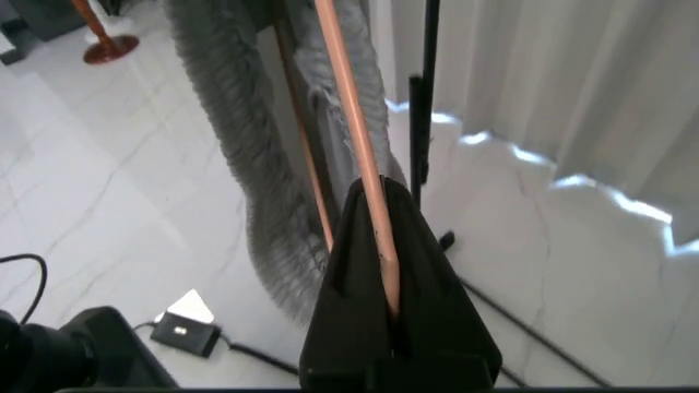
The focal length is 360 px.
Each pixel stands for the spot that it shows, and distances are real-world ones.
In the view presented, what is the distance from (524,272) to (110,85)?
2500 mm

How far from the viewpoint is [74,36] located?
272.6 cm

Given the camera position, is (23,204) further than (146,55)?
No

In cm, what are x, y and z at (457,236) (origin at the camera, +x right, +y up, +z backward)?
(39.4, -14.8, -125.1)

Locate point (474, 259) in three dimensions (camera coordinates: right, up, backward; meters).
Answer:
(0.433, -0.218, -1.183)

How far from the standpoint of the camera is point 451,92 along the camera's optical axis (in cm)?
150.1

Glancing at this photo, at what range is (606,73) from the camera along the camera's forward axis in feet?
3.290

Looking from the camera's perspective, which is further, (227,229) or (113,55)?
(113,55)

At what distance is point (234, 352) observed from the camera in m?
1.098

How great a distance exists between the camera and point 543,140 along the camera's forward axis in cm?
132.0

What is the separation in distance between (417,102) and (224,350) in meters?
0.954

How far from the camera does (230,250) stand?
134.3 centimetres

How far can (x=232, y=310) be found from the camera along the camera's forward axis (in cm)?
119.1

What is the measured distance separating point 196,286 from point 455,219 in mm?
972

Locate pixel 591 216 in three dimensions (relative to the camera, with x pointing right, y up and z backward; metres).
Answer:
(0.853, -0.077, -1.210)

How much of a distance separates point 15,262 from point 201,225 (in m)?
0.780

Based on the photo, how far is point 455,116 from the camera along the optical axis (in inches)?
61.79

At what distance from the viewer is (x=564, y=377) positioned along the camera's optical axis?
93.3 cm

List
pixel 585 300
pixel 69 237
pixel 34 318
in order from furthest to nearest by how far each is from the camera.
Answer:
pixel 69 237 > pixel 34 318 > pixel 585 300

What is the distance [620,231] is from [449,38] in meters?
0.908

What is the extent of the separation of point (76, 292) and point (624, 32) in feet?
6.356

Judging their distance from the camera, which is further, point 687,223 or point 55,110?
point 55,110

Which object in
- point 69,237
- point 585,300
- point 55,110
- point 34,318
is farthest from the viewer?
point 55,110
